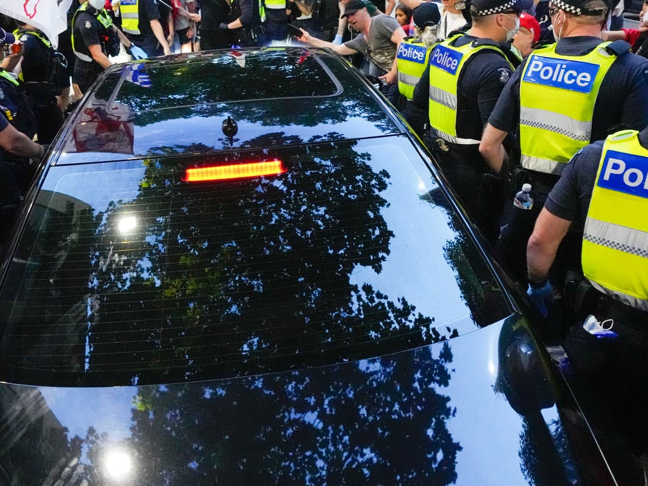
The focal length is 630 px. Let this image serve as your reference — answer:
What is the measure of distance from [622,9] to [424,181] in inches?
283

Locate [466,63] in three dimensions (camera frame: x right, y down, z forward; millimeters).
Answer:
(867, -1098, 3901)

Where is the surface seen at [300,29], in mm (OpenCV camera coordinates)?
(-310, -2756, 8055)

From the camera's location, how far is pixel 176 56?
11.8 ft

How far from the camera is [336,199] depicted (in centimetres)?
219

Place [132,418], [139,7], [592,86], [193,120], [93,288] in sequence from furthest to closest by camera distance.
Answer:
[139,7] → [592,86] → [193,120] → [93,288] → [132,418]

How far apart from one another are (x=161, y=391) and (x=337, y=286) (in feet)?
2.04

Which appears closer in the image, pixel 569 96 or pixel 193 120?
pixel 193 120

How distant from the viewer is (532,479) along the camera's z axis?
1.55m

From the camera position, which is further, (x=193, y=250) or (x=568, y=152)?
(x=568, y=152)

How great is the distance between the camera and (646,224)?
7.34 ft

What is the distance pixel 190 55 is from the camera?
362 cm

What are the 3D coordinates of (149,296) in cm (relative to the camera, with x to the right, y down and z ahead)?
(-54, 16, 193)

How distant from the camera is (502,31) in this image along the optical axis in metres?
4.06

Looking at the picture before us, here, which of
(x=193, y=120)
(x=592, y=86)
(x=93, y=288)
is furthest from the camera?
(x=592, y=86)

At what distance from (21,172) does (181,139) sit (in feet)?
8.52

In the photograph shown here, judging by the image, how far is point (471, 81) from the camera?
388 cm

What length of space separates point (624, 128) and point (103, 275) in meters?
2.54

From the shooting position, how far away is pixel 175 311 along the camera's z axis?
6.25 ft

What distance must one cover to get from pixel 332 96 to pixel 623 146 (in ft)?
3.79

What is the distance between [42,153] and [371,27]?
351 cm

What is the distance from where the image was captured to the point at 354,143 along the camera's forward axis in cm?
239

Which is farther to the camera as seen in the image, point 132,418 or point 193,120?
point 193,120
